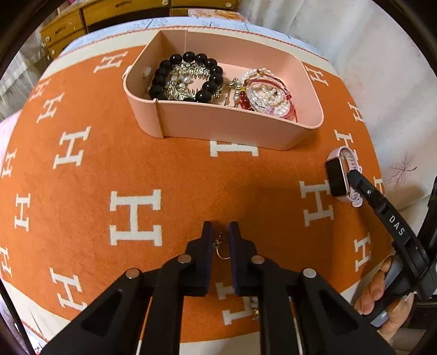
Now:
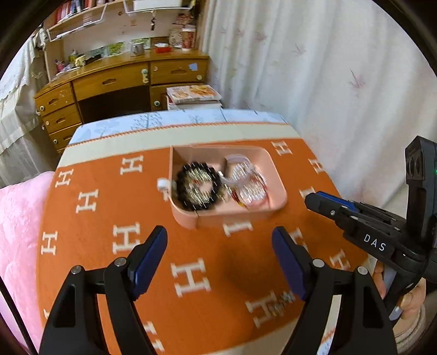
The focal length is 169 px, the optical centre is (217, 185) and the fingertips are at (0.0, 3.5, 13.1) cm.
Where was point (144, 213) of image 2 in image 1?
[101, 113]
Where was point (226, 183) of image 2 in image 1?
[233, 85]
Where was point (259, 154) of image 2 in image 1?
[289, 59]
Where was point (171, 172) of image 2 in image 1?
[145, 54]
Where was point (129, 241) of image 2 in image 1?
[72, 152]
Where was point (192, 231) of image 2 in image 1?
[157, 141]
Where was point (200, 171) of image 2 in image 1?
[194, 64]
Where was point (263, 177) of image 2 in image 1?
[289, 91]
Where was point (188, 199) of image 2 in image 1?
[164, 94]
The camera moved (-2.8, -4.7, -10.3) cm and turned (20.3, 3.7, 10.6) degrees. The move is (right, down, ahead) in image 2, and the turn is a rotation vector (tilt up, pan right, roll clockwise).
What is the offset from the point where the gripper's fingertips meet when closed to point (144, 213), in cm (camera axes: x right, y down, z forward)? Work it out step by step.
In image 1: (101, 113)
Lens distortion: too large to triangulate
Depth by eye ≈ 24.8 cm
Right of the camera ≈ -11.7 cm
Down from the camera ≈ 4.5 cm
Offset = (right, down, depth) - fingertips = (-11.7, 4.5, 24.8) - (0.0, 3.5, 13.1) = (-11.7, 1.0, 11.7) cm
Would the fingertips close on that exact spot? no
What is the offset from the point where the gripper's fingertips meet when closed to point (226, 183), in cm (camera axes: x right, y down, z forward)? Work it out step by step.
In image 1: (233, 85)
Lens distortion: too large to triangulate
Depth by eye ≈ 28.8 cm
Right of the camera ≈ 1.6 cm
Down from the camera ≈ -0.2 cm
Offset = (right, down, depth) - fingertips = (1.6, -0.2, 28.8) - (0.0, 3.5, 13.1) = (1.6, -3.7, 15.7) cm
Would the fingertips close on that exact spot? no
